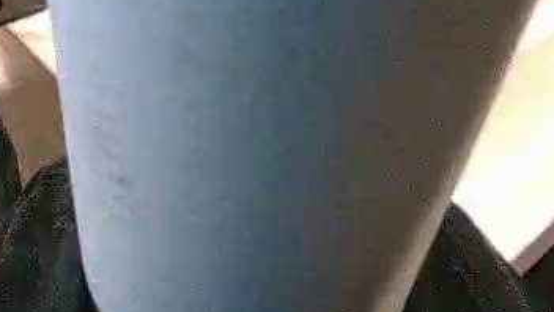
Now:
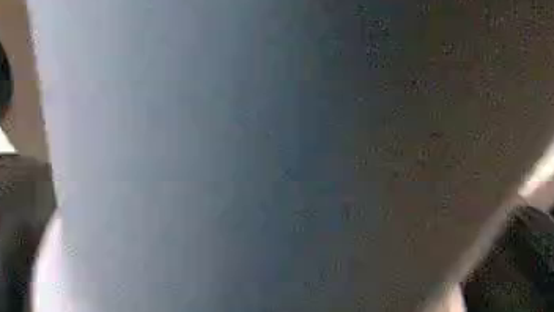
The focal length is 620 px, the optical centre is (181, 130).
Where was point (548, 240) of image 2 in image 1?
on the gripper
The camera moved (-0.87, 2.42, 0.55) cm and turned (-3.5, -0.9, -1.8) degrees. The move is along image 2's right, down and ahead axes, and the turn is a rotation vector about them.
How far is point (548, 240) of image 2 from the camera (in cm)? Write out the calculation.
Same point in image 1: it moves with the camera, so can't triangulate
Depth ≈ 7.5 cm
